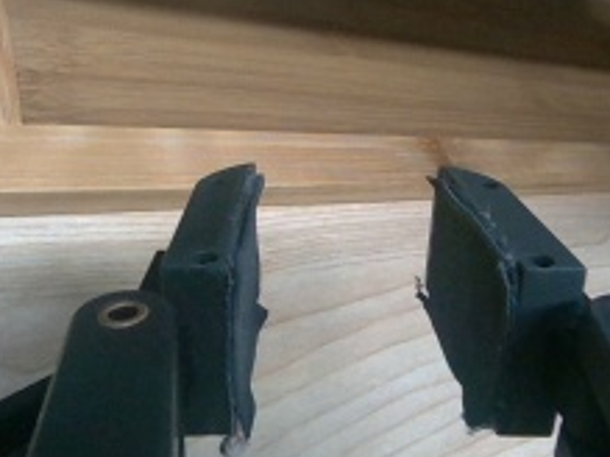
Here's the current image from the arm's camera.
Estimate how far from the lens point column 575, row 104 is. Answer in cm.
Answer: 29.1cm
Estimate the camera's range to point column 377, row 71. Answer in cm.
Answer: 23.0cm
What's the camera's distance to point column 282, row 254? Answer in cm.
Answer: 16.5cm
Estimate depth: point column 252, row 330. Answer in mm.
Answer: 89mm
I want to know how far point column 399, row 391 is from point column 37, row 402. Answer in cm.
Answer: 10.6cm
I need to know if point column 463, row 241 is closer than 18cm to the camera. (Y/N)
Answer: Y
